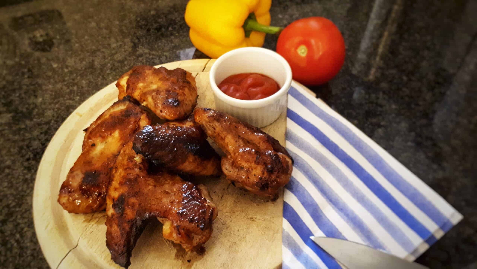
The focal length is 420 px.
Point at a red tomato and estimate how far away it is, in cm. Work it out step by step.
Pixel: (312, 49)
Edges: (294, 21), (331, 78)
Size in the image = √((331 − 294)² + (78 − 21)²) = 68 px
Actual size ≈ 6.8 cm
Depth = focal length × actual size ÷ size in the image = 420 × 6.8 ÷ 68 = 42.0 cm
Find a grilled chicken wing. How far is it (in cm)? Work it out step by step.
Pixel: (100, 157)
Edges: (70, 212), (131, 101)
Size in the image = √((131 − 70)² + (212 − 101)²) = 127 px
Actual size ≈ 9.9 cm
Depth = focal length × actual size ÷ size in the image = 420 × 9.9 ÷ 127 = 32.7 cm
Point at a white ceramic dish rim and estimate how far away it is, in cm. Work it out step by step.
Pixel: (251, 102)
Edges: (210, 82), (291, 78)
Size in the image = √((291 − 210)² + (82 − 78)²) = 81 px
Actual size ≈ 6.8 cm
Depth = focal length × actual size ÷ size in the image = 420 × 6.8 ÷ 81 = 35.3 cm
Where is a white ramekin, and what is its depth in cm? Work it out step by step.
Pixel: (252, 65)
Edges: (227, 52), (277, 117)
Size in the image = √((277 − 227)² + (117 − 52)²) = 82 px
Actual size ≈ 7.3 cm
Depth = focal length × actual size ÷ size in the image = 420 × 7.3 ÷ 82 = 37.4 cm
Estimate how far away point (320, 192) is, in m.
0.334
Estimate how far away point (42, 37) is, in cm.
54.3
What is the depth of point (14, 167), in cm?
41.5
